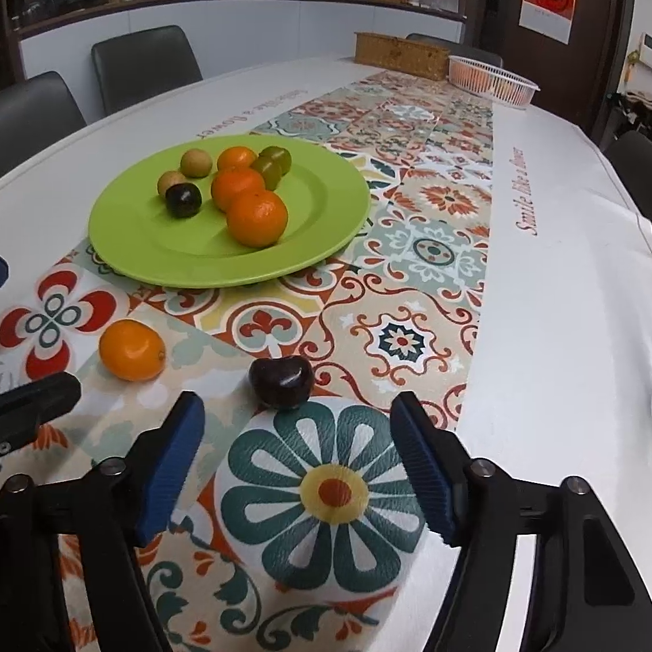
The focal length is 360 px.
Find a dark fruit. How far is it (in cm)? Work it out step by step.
Pixel: (280, 383)
Endpoints: (251, 385), (314, 380)
Size in pixels = sqrt((314 - 251)^2 + (385 - 380)^2) = 63 px
Physical size: about 2.7 cm
Depth = focal length * physical size / size in pixels = 360 * 2.7 / 63 = 15.4 cm
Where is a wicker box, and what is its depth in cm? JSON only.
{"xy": [428, 61], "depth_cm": 73.1}
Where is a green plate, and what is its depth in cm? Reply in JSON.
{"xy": [156, 248], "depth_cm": 22.3}
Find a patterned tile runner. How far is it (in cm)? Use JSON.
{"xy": [290, 541], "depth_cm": 11.9}
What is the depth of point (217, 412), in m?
0.158
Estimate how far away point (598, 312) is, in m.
0.210
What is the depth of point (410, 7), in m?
1.279
